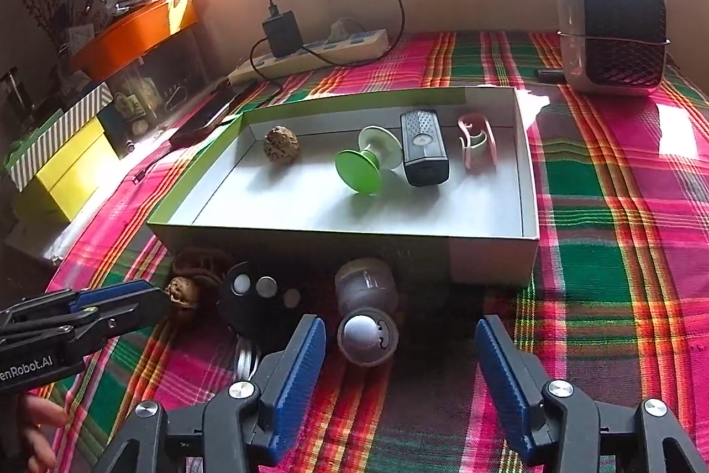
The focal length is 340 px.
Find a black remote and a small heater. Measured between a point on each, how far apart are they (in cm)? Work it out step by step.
Black remote: at (425, 161), depth ≈ 19.7 cm
Small heater: at (613, 9), depth ≈ 19.9 cm
Offset in the image plane ≈ 22.7 cm
Depth offset = 19.9 − 19.7 = 0.2 cm
Total distance = √(offset in the image plane² + depth offset²) = √(22.7² + 0.2²) = 22.7 cm
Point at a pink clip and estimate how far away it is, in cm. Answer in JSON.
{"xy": [474, 126], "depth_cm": 22.6}
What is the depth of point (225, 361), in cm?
15.4
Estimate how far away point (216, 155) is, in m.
0.26
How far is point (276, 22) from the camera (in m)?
0.41
